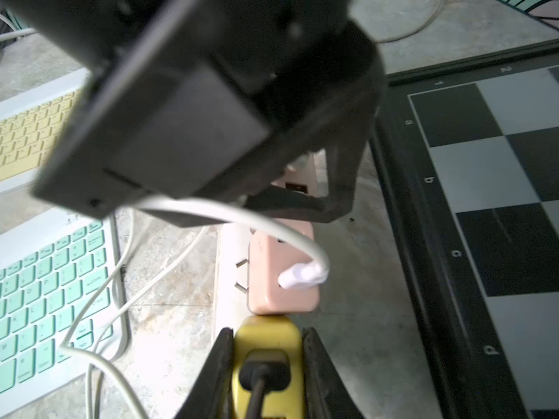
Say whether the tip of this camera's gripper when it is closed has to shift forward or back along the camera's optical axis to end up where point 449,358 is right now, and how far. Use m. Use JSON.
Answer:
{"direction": "forward", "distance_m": 0.030}

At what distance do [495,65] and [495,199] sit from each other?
0.092 meters

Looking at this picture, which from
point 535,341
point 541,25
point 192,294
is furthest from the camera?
point 541,25

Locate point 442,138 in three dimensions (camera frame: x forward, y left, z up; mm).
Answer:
(148, -97, 40)

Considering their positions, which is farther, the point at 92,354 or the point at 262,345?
the point at 92,354

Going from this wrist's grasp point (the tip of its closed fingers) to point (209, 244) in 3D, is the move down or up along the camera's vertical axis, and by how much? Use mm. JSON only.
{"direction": "up", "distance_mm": 23}

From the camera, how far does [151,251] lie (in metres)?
0.191

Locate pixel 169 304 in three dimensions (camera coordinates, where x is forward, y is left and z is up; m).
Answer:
(0.174, 0.084, -0.068)

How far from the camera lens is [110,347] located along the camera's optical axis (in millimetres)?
166

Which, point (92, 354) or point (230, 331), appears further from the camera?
point (92, 354)

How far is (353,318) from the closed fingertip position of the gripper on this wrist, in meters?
0.082

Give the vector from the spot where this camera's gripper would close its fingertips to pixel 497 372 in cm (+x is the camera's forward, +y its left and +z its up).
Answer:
(1.2, -9.8, -1.5)

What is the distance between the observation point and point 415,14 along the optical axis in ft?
0.774

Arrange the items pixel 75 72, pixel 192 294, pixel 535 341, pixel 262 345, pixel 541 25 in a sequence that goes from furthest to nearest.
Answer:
pixel 75 72 > pixel 541 25 > pixel 192 294 > pixel 535 341 > pixel 262 345

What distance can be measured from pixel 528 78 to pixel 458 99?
0.042 m

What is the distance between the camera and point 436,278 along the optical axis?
0.121 meters

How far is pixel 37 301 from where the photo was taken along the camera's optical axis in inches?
7.28

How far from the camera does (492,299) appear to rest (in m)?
0.117

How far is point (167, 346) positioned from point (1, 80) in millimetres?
445

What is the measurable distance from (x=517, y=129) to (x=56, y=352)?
341 mm

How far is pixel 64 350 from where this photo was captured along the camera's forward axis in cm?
16.8

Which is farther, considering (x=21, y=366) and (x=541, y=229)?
(x=21, y=366)

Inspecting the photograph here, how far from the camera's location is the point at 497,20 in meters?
0.219

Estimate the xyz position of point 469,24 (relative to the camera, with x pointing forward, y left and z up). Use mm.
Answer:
(223, -171, 156)

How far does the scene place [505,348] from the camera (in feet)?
0.360

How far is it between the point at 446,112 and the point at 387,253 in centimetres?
9.1

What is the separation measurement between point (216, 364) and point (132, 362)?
0.480ft
